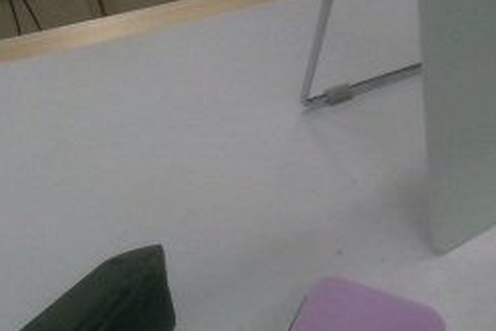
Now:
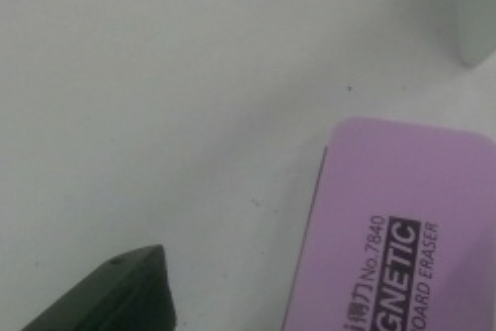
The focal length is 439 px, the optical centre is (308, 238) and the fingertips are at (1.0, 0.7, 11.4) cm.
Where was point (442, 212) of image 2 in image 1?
out of view
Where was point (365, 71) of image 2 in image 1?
[354, 241]
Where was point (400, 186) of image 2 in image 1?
out of view
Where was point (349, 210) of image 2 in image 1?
out of view
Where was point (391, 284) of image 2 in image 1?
out of view
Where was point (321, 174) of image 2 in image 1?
[296, 316]
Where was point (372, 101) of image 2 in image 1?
[353, 267]
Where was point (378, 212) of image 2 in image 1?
out of view
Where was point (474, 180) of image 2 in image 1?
out of view
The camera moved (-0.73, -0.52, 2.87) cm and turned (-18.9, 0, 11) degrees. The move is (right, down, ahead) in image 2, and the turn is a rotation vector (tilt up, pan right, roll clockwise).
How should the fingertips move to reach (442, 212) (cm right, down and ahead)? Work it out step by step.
Match in image 1: out of view, so can't triangulate
Estimated depth ~ 11.9 cm
Right of the camera = (x - centre x) * depth / focal length = (442 - 308) * 11.9 / 439 = 3.6 cm
Down from the camera = (y - centre y) * depth / focal length = (212 - 238) * 11.9 / 439 = -0.7 cm
Offset = (right, down, depth) - fingertips = (3.6, -0.7, 11.9) - (1.0, 0.7, 11.4) = (2.6, -1.4, 0.5) cm
Would the fingertips close on that exact spot? maybe
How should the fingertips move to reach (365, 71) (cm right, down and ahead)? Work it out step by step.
Match in image 1: (354, 241)
Lens distortion: small
Without the rotation = (354, 241) rotated by (18.9, 0, -11) degrees = (342, 82)
Shift in x = 342 - 365 = -23 px
Pixels from centre = 342 - 308 = 34 px
Depth = (focal length * move right - pixels from centre * move ahead) / shift = (439 * (-0.73) - 34 * 2.87) / (-23) = (-320.47 - 97.58) / (-23) = -418.05 / (-23) = 18.2 cm
Right of the camera = (x - centre x) * depth / focal length = (365 - 308) * 18.2 / 439 = 2.4 cm
Down from the camera = (y - centre y) * depth / focal length = (71 - 238) * 18.2 / 439 = -6.9 cm
Offset = (right, down, depth) - fingertips = (2.4, -6.9, 18.2) - (1.0, 0.7, 11.4) = (1.4, -7.6, 6.8) cm
Would the fingertips close on that exact spot? no
